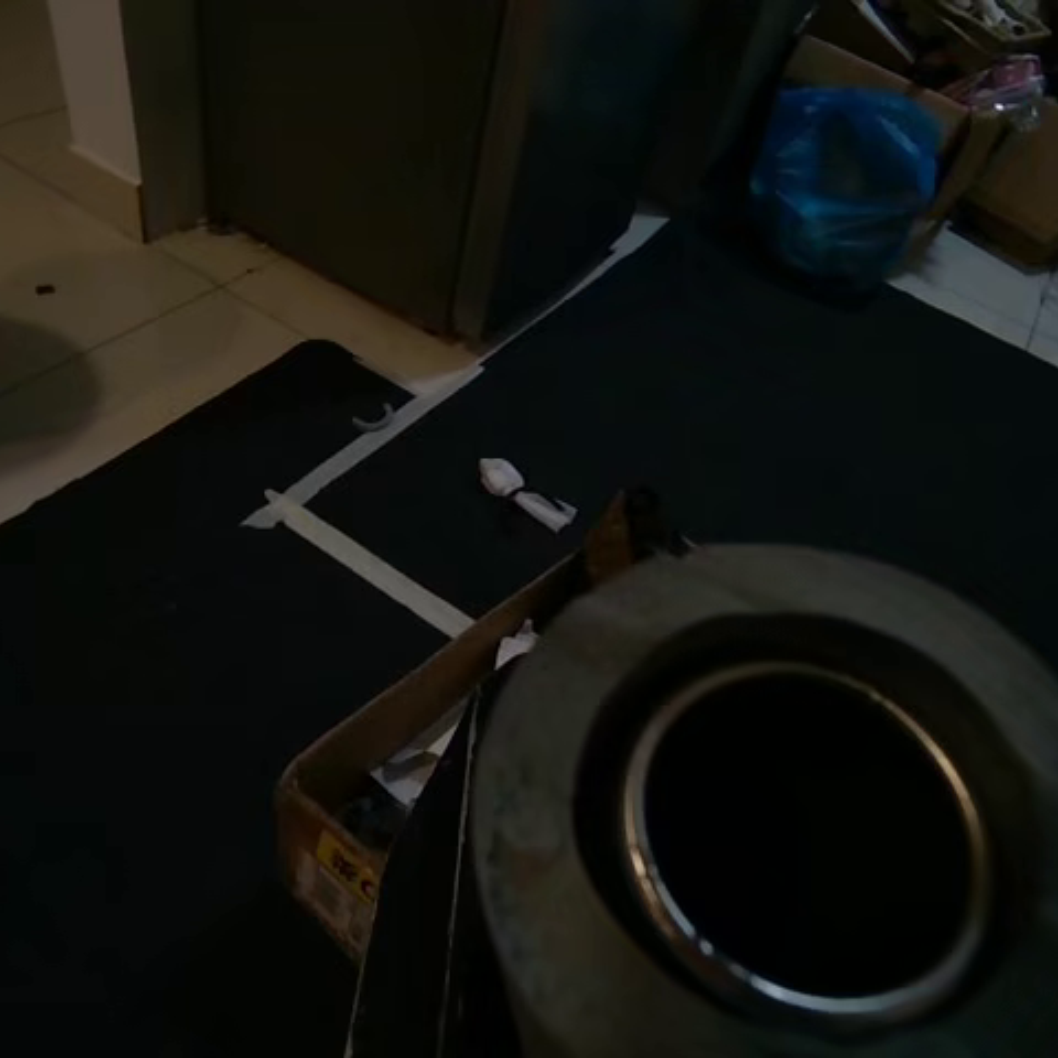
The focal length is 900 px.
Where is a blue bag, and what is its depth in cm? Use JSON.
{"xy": [878, 148], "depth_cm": 137.6}
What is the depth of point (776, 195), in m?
1.464
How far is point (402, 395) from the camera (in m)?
1.082
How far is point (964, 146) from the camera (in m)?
1.437
